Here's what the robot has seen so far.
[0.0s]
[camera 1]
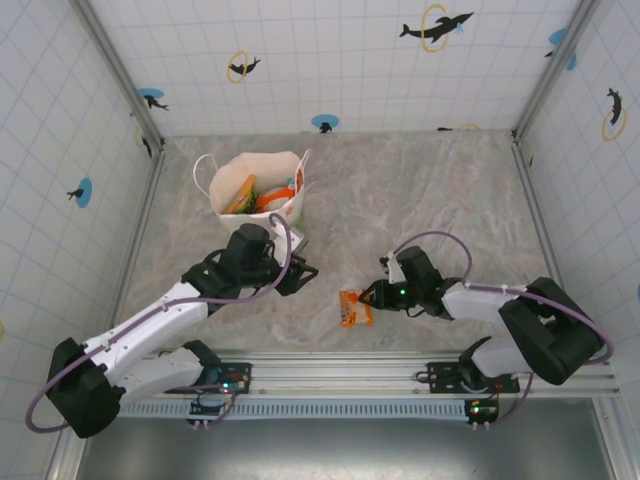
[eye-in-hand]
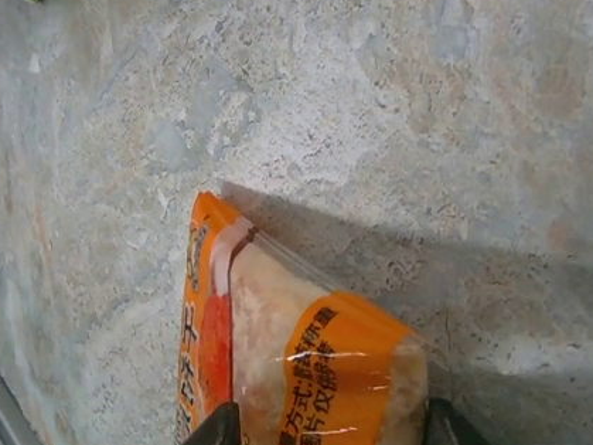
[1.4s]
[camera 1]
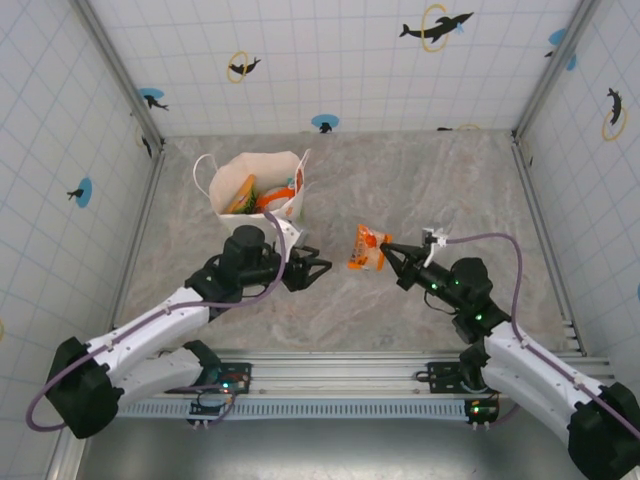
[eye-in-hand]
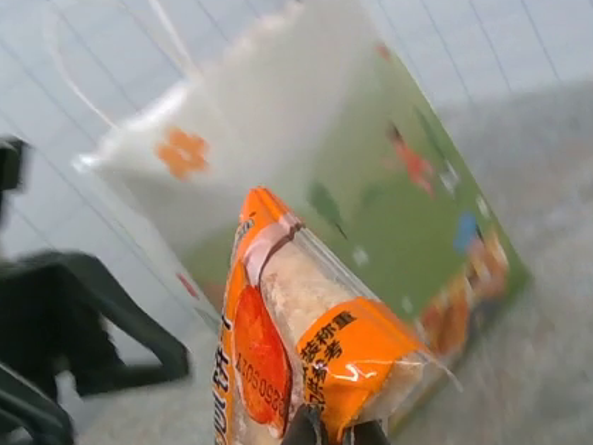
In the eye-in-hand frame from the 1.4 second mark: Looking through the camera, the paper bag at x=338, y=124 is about 32.6 centimetres away.
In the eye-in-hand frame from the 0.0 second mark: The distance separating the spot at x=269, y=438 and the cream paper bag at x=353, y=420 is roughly 1.7 centimetres.
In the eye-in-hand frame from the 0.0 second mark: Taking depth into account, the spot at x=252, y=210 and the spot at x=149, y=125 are 5.3 centimetres apart.
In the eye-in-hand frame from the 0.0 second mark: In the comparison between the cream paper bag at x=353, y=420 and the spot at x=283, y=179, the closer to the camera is the cream paper bag at x=353, y=420.
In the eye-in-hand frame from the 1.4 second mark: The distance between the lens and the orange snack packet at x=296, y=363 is 9.5 centimetres.
